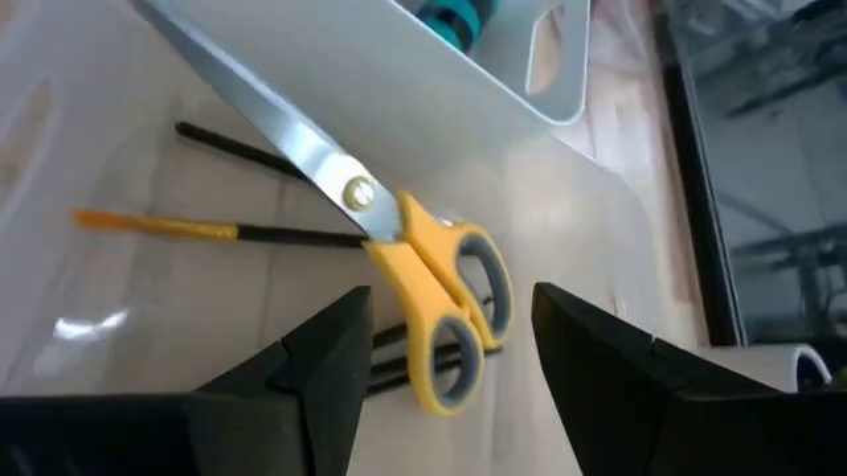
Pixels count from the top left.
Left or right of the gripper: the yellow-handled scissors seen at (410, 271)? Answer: left
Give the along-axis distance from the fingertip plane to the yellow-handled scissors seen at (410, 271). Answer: 0.046 m
